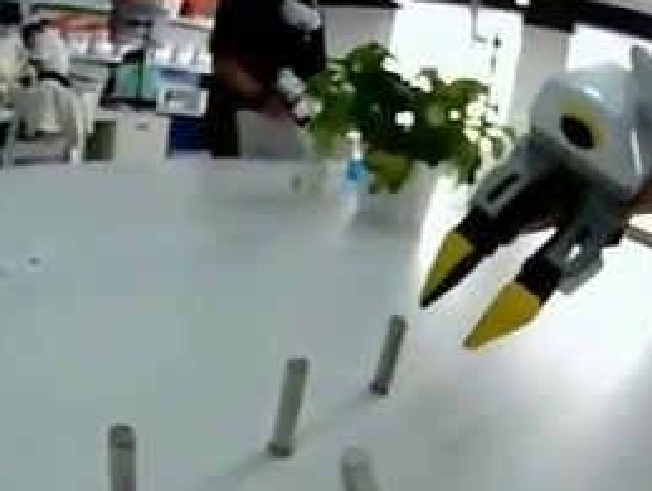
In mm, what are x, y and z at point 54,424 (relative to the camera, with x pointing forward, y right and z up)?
(261, -154, -99)

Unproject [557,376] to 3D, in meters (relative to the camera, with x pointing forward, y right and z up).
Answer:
(0.468, 0.226, -0.117)

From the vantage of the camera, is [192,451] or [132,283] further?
[132,283]

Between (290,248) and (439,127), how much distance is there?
1.187ft

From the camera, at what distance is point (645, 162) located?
25.3 cm

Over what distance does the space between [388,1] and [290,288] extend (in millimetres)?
5259

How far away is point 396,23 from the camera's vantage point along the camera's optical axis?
16.586ft

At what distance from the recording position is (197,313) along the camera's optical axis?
17.75 inches

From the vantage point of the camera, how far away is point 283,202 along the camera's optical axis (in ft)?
3.345

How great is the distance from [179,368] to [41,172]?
842 mm

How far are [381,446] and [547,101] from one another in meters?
0.226

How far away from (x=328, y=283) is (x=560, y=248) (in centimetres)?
33.8

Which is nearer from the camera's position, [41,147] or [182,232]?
[182,232]

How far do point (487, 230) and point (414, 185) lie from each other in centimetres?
63.2

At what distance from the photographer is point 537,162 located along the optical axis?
309 mm

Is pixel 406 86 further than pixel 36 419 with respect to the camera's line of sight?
Yes

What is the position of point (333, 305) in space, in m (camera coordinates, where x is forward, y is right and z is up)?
(0.528, 0.008, -0.060)

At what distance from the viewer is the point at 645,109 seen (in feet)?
0.791

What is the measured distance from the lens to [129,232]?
658 millimetres

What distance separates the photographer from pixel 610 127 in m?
0.246

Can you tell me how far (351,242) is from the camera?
2.644ft

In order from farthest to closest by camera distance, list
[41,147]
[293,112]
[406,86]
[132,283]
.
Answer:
[41,147] > [293,112] > [406,86] > [132,283]

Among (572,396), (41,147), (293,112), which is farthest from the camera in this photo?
(41,147)
